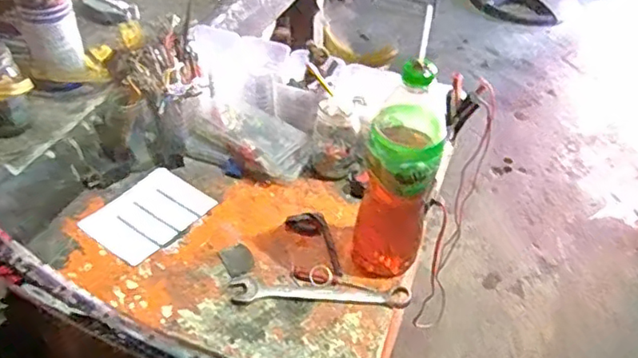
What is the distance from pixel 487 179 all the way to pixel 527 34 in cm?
85.5

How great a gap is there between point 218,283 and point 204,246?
60 mm

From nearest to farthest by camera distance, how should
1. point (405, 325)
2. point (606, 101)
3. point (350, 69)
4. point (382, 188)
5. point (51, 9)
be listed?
point (382, 188) → point (51, 9) → point (350, 69) → point (405, 325) → point (606, 101)

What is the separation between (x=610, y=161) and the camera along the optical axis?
5.483 feet

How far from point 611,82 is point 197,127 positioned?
1.622m

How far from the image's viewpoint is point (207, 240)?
72.7cm

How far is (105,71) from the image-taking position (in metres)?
0.826

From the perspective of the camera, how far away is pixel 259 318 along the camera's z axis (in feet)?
2.123

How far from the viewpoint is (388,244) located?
66.3cm

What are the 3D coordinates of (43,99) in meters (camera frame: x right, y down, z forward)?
(-0.380, -0.110, 0.801)

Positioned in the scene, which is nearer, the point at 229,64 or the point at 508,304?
the point at 229,64

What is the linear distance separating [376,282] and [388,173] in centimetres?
16.4

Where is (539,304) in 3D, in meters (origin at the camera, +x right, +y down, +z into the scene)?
(0.475, 0.270, 1.252)

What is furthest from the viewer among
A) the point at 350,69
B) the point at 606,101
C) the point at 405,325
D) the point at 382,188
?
the point at 606,101

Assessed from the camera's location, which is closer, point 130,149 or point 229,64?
point 130,149

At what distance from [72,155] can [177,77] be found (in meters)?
0.175

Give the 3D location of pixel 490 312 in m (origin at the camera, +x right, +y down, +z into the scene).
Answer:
(0.371, 0.288, 1.253)

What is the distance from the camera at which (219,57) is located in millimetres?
925

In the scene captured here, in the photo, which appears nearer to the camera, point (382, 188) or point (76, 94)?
point (382, 188)

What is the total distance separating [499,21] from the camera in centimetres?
221.4

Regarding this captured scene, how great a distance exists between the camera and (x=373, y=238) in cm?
66.5

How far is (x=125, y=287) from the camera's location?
26.36 inches

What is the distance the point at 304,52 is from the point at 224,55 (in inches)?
5.29
